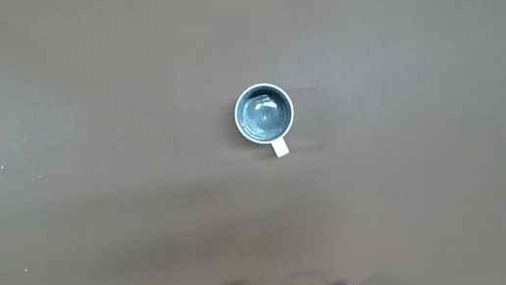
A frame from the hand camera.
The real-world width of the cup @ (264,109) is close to 8 cm.
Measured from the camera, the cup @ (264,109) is 58 cm away.
